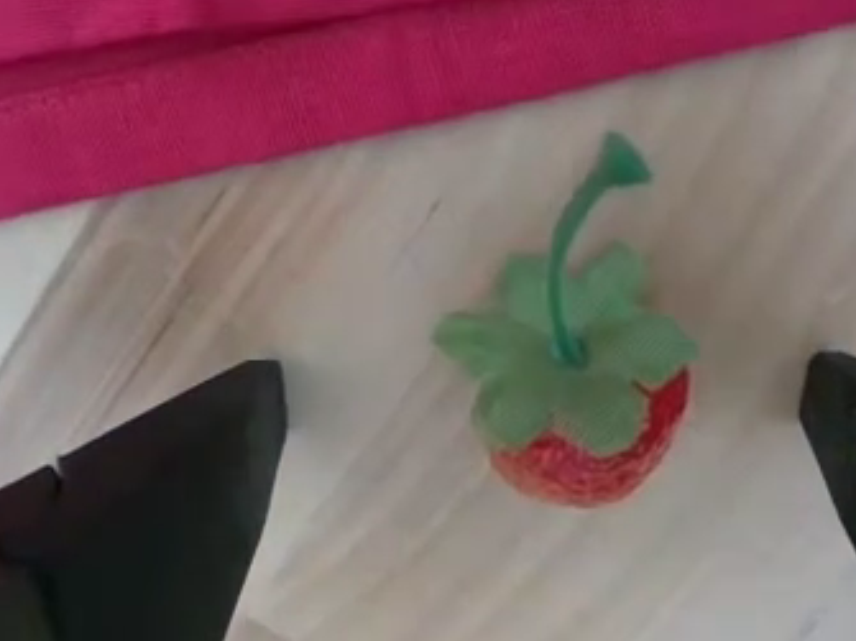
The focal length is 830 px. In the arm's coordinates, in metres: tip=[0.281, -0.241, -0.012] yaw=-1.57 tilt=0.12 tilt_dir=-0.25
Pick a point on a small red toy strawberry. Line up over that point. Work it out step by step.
Small red toy strawberry: pixel (576, 358)
Where the gripper would land: (552, 400)
Error right in the picture ≈ 0.002 m
Error up in the picture ≈ 0.008 m
Picture right, in the arm's axes = (cos(yaw), sin(yaw)) = (cos(-1.57), sin(-1.57)) = (0.001, -1.000)
Picture up, in the arm's axes = (-sin(yaw), cos(yaw)) = (1.000, 0.001)
Move = error right * picture right + error up * picture up = 0.002 * (0.001, -1.000) + 0.008 * (1.000, 0.001) = (0.008, -0.002) m
Target = tip + move = (0.281, -0.241) + (0.008, -0.002) = (0.289, -0.243) m
Length of the move = sqrt(0.008^2 + (-0.002)^2) = 0.008 m
Lined up before moving (within 0.02 m)? 0.008 < 0.02, so yes
